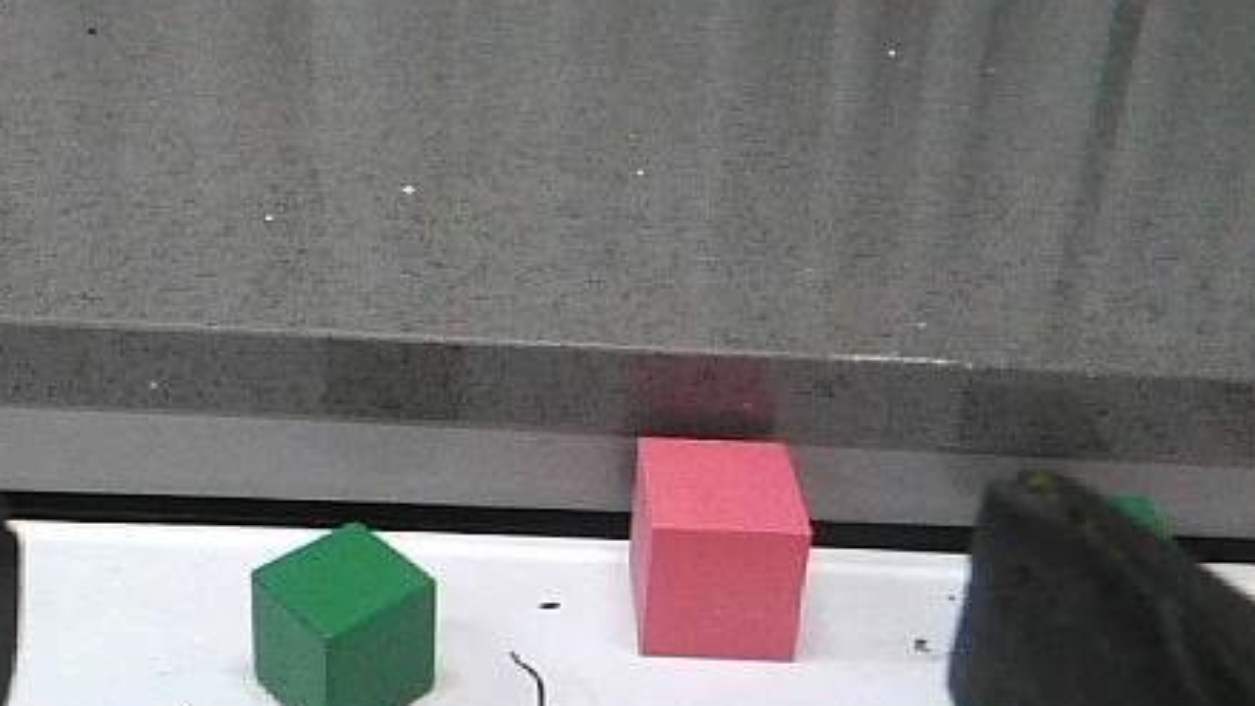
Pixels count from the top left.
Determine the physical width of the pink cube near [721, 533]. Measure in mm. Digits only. 64
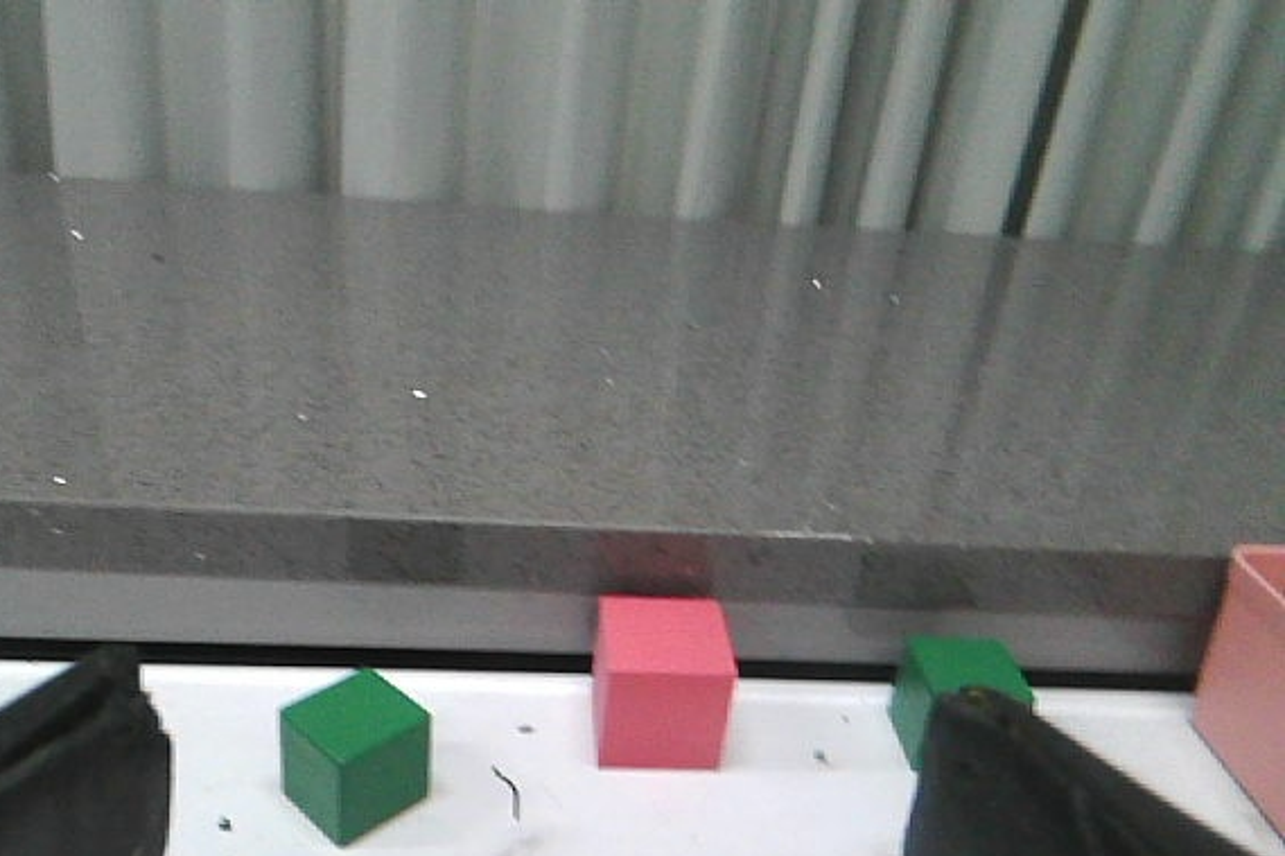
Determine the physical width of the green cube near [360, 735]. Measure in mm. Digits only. 74
